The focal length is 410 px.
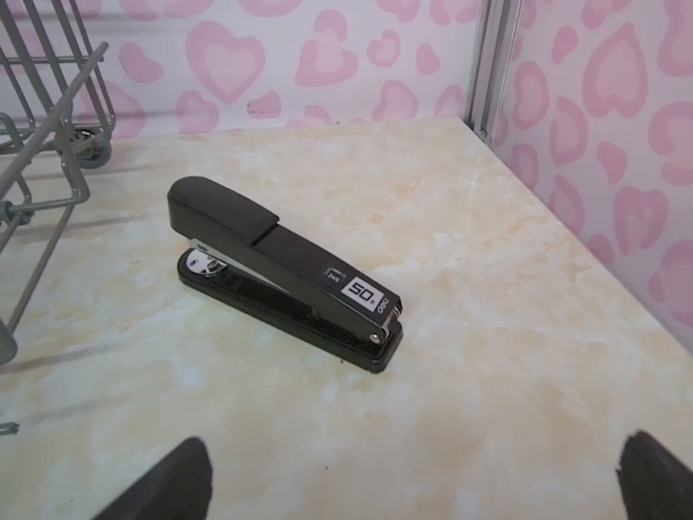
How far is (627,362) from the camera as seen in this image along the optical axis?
225 millimetres

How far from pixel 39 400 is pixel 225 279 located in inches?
3.83

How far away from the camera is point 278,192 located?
1.172 feet

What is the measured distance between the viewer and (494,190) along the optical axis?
1.177 ft

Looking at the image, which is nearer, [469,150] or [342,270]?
[342,270]

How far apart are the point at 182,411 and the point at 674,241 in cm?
35.3

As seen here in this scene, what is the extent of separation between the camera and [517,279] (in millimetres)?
276

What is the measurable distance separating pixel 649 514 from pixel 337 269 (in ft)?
0.553

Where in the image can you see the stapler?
(282, 270)

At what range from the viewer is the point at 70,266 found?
295mm

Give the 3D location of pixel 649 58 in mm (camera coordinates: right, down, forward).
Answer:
(240, -149, 280)

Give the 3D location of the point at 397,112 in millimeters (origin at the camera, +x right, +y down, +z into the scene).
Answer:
(65, -173, 499)

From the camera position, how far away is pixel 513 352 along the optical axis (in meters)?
0.234

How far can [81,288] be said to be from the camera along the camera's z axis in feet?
0.924

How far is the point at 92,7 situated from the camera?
1.278 feet

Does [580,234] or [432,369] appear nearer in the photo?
[432,369]

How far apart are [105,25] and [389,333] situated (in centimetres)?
37.6

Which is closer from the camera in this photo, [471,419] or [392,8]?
[471,419]
